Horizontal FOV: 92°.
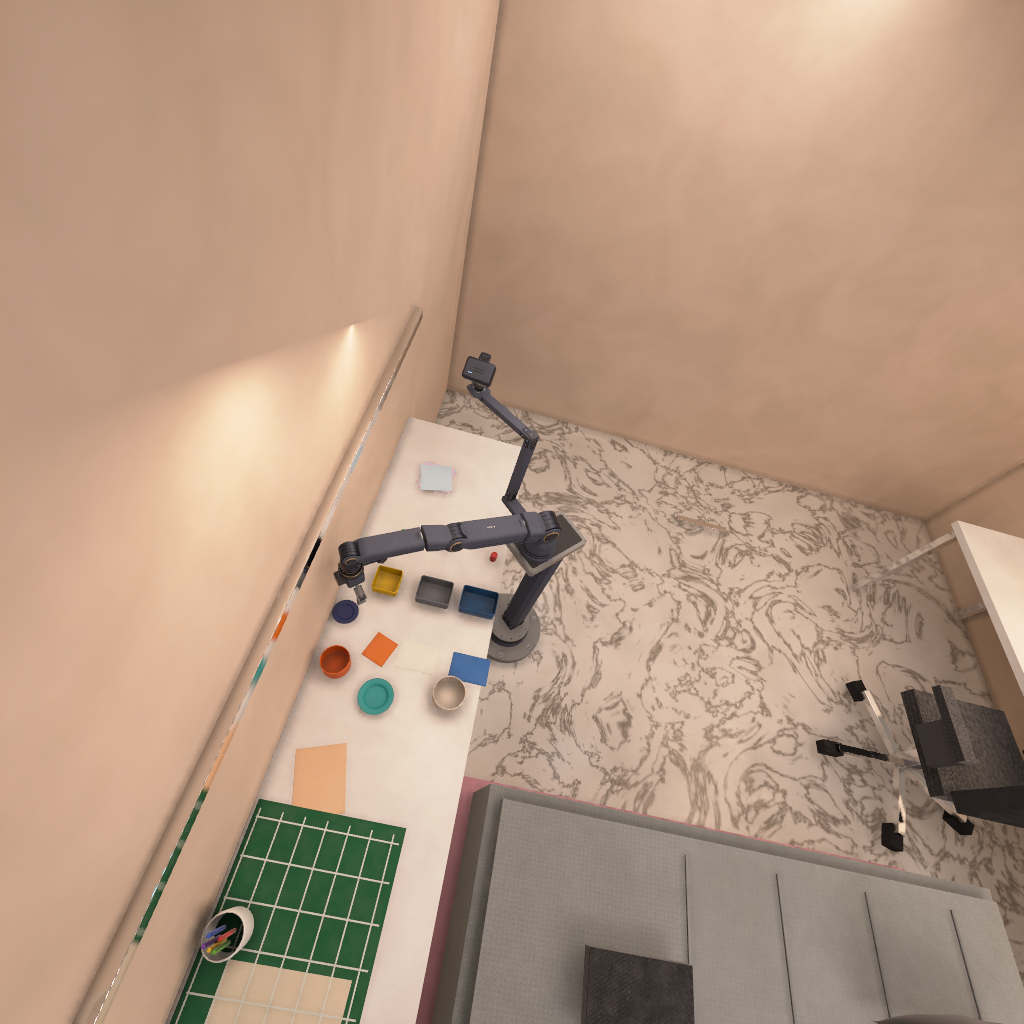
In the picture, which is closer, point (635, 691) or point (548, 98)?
point (548, 98)

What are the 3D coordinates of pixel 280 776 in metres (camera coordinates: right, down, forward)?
(-0.650, 0.743, 1.391)

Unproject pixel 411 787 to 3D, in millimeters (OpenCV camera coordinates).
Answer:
(-293, 803, 1443)

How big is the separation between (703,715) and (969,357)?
238.9 centimetres

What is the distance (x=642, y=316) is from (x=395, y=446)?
5.334ft

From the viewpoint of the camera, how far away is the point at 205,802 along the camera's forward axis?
1003 mm

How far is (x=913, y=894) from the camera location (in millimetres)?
1682

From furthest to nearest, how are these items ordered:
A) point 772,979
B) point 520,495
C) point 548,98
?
point 520,495 > point 548,98 > point 772,979

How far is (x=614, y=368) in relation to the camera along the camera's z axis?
3.083 m

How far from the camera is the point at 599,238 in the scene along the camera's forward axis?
2.473 metres

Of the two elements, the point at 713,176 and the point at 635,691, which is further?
the point at 635,691

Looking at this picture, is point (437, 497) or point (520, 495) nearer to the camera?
point (437, 497)

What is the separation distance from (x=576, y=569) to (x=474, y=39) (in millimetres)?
2312

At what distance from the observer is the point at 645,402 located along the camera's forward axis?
325.9 cm

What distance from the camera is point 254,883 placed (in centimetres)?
125.5

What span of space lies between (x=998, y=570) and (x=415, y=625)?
2.907 meters

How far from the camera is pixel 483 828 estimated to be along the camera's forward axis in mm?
1563

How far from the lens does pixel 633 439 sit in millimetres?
3546

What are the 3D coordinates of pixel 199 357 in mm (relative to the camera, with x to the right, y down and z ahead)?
(-385, -191, 611)

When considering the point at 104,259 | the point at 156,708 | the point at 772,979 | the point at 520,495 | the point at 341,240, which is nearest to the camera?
the point at 104,259

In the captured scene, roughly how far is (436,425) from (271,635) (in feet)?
4.395

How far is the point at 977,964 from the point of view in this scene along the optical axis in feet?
5.274

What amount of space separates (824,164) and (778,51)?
1.573 ft
